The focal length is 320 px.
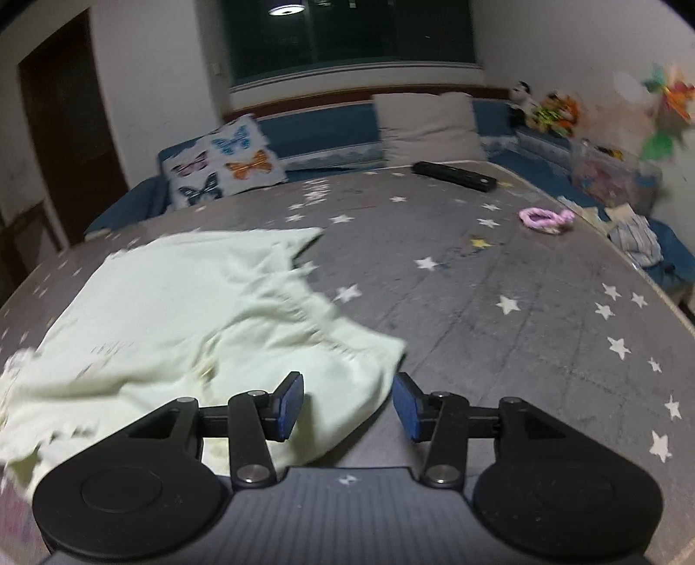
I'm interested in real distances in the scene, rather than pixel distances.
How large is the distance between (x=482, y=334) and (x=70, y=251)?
886 millimetres

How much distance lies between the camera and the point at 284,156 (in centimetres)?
177.0

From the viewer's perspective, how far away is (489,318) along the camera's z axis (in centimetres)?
25.2

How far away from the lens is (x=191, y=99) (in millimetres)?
1604

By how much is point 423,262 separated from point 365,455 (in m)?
0.21

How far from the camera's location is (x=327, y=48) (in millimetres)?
2021

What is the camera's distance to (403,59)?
6.885 feet

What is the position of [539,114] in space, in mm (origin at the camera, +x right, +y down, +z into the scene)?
(1156, -1116, 1462)

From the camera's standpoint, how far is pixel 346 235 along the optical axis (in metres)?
0.39

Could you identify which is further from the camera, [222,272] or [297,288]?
[222,272]

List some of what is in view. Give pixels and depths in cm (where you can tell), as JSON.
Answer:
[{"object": "pink hair tie", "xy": [546, 218]}, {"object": "black remote", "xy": [454, 175], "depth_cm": 50.2}]

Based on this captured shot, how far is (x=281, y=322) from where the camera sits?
233 millimetres

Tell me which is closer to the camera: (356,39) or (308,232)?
(308,232)

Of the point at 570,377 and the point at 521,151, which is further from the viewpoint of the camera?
the point at 521,151

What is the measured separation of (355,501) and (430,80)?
2.79 m

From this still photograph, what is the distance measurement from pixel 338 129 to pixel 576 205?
1.34 meters

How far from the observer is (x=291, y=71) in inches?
82.62

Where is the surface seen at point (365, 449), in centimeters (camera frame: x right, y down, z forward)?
(1.1, 8.6, 17.5)
